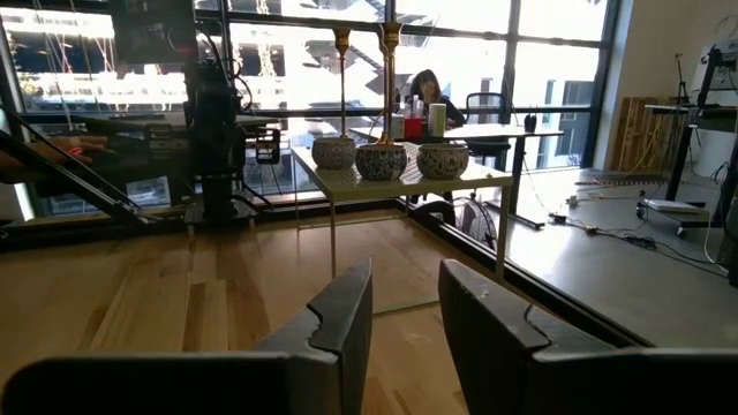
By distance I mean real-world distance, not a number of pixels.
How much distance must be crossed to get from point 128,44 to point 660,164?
598.8 centimetres

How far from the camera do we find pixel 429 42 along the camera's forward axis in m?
4.16

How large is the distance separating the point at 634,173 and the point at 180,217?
570.8 cm

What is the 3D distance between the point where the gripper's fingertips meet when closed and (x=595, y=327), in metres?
0.39

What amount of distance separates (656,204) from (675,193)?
408mm

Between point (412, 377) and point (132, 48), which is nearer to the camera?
point (412, 377)

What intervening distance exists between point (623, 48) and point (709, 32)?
110.3 centimetres

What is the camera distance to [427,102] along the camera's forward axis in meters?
2.76

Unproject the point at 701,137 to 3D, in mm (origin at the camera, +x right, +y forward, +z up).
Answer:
(3364, 3825, 726)

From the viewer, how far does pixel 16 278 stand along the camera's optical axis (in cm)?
51.0

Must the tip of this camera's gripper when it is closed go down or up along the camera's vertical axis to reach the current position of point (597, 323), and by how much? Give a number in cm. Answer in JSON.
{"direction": "down", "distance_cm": 10.8}

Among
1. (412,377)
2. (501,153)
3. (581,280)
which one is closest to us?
(412,377)

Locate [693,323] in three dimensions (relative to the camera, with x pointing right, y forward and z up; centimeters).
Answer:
(156.8, 182.9, -57.1)

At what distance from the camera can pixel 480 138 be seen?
109.63 inches

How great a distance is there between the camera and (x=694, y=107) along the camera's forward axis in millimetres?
2703

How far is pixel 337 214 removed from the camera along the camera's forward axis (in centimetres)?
78.3

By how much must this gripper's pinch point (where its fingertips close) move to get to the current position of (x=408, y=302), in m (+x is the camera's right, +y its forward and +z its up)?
(0.030, 0.354, -0.099)

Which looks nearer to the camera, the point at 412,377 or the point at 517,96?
the point at 412,377

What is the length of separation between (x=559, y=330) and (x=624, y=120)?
232.68 inches

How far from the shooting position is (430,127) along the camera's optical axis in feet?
8.64

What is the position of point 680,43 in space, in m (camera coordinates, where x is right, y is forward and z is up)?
(3.851, 4.680, 2.084)

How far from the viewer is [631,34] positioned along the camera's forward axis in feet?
15.00

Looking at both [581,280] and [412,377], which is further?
[581,280]

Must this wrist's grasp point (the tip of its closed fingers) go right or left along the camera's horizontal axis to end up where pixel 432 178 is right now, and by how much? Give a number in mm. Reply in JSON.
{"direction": "right", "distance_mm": 56}

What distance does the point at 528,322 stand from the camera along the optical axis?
67 millimetres

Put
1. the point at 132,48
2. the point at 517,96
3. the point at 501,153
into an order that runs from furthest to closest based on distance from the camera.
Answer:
the point at 517,96
the point at 501,153
the point at 132,48

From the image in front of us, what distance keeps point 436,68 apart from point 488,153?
114.6cm
